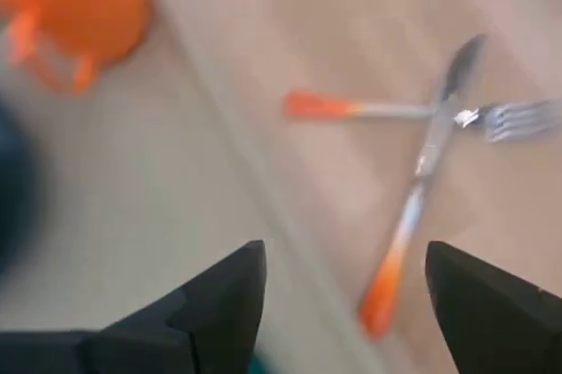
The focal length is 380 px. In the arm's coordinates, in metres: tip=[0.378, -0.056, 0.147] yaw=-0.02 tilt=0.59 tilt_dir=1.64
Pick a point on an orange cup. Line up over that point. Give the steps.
Orange cup: at (94, 29)
Spot straight below the gripper: (338, 281)
Gap right in the image ~ -0.161 m
Gap up in the image ~ 0.163 m
Image right, in the arm's axes = (cos(yaw), sin(yaw)) = (cos(-0.02), sin(-0.02)) = (1.000, -0.020)
Image up, in the arm's axes = (-sin(yaw), cos(yaw)) = (0.020, 1.000)
Move = gap right * image right + gap up * image up = -0.161 * (1.000, -0.020) + 0.163 * (0.020, 1.000) = (-0.158, 0.166) m
New position = tip + move = (0.378, -0.056) + (-0.158, 0.166) = (0.220, 0.110) m
Length of the move = sqrt((-0.158)**2 + 0.166**2) = 0.229 m
Already lined up (within 0.02 m)? 0.229 >= 0.02, so no
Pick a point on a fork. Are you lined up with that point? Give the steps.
Fork: at (517, 115)
Spot straight below the gripper: (338, 281)
Gap right in the image ~ 0.134 m
Gap up in the image ~ 0.121 m
Image right, in the arm's axes = (cos(yaw), sin(yaw)) = (cos(-0.02), sin(-0.02)) = (1.000, -0.020)
Image up, in the arm's axes = (-sin(yaw), cos(yaw)) = (0.020, 1.000)
Move = gap right * image right + gap up * image up = 0.134 * (1.000, -0.020) + 0.121 * (0.020, 1.000) = (0.136, 0.118) m
New position = tip + move = (0.378, -0.056) + (0.136, 0.118) = (0.514, 0.062) m
Length of the move = sqrt(0.136**2 + 0.118**2) = 0.180 m
Lined up (within 0.02 m)? 0.180 >= 0.02, so no
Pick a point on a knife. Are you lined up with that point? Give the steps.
Knife: at (403, 246)
Spot straight below the gripper: (338, 281)
Gap right in the image ~ 0.046 m
Gap up in the image ~ 0.025 m
Image right, in the arm's axes = (cos(yaw), sin(yaw)) = (cos(-0.02), sin(-0.02)) = (1.000, -0.020)
Image up, in the arm's axes = (-sin(yaw), cos(yaw)) = (0.020, 1.000)
Move = gap right * image right + gap up * image up = 0.046 * (1.000, -0.020) + 0.025 * (0.020, 1.000) = (0.046, 0.024) m
New position = tip + move = (0.378, -0.056) + (0.046, 0.024) = (0.424, -0.032) m
Length of the move = sqrt(0.046**2 + 0.024**2) = 0.052 m
Lined up (within 0.02 m)? 0.052 >= 0.02, so no
